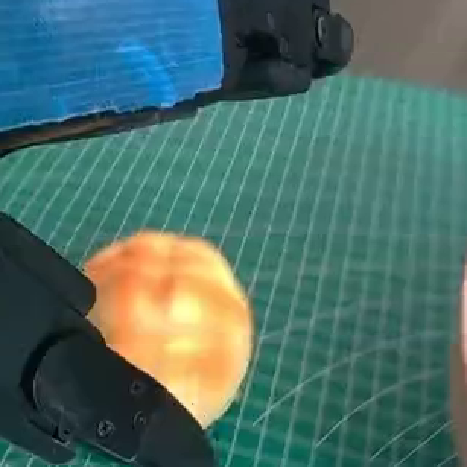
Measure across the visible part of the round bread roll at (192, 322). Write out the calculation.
Real size: about 7.1 cm
Edges: (106, 248), (246, 369)
Size in pixels = sqrt((246 - 106)^2 + (369 - 248)^2) = 185 px
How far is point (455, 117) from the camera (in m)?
0.356
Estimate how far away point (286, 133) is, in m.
0.342
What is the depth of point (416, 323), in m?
0.261
